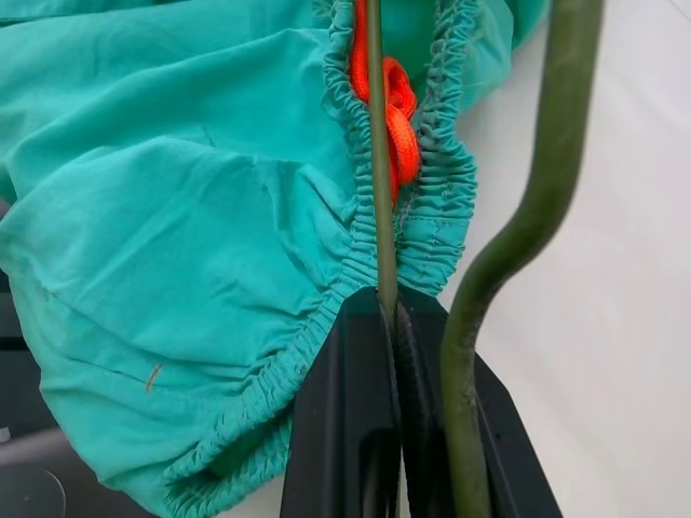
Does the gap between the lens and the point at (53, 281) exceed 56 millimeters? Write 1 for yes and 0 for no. 1
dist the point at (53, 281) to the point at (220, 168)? Roughly 61 millimeters.
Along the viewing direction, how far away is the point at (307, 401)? Roughly 64 millimeters.
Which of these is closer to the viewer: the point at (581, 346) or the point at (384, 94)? The point at (384, 94).
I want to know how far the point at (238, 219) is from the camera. Roughly 118 millimeters.
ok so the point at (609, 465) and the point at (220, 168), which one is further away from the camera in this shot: The point at (609, 465).
